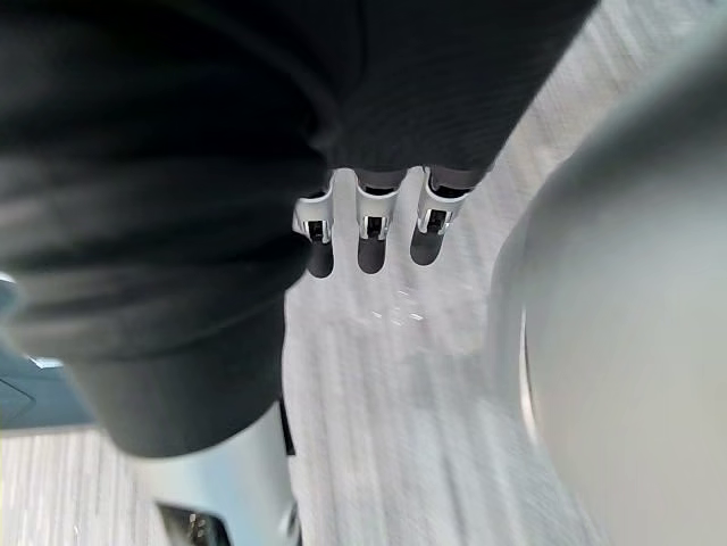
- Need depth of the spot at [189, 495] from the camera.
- 5.9 cm
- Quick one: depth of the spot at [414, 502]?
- 55.8 cm
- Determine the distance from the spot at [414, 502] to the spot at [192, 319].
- 62.6 cm
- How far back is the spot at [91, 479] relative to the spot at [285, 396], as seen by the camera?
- 32.9 cm
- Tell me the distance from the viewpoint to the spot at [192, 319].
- 5.1 cm
